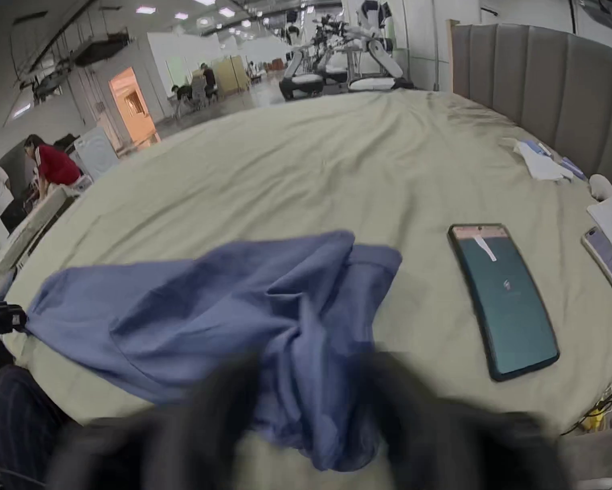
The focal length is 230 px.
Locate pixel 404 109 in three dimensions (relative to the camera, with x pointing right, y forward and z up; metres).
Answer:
(0.289, 0.562, 0.401)

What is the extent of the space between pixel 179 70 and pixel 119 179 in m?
8.025

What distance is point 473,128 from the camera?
42.7 cm

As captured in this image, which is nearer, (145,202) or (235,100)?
(145,202)

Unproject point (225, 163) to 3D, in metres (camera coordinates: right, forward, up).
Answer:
(-0.172, 0.453, 0.175)

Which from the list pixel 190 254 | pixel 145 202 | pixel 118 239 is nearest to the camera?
pixel 190 254

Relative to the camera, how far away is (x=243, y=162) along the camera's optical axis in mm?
435

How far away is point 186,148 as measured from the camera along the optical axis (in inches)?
25.60

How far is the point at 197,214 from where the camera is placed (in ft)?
1.073

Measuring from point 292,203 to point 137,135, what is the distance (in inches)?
341.41

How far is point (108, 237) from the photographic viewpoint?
34.8 cm

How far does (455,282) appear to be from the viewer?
179 millimetres

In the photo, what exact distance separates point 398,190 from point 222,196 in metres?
0.266

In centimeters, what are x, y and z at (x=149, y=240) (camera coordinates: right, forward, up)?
(-24.6, 30.5, 0.8)

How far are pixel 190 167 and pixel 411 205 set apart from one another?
495mm

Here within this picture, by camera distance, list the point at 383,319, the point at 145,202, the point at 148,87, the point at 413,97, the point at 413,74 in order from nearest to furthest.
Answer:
the point at 383,319 → the point at 145,202 → the point at 413,97 → the point at 413,74 → the point at 148,87

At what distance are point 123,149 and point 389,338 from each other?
7844 mm

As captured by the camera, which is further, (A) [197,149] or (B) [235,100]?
(B) [235,100]

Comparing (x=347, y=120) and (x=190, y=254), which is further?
(x=347, y=120)

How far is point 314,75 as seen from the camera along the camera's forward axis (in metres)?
3.121

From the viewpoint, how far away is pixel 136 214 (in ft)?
1.264

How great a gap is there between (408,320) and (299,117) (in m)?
0.638

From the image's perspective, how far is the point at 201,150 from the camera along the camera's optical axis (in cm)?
57.9
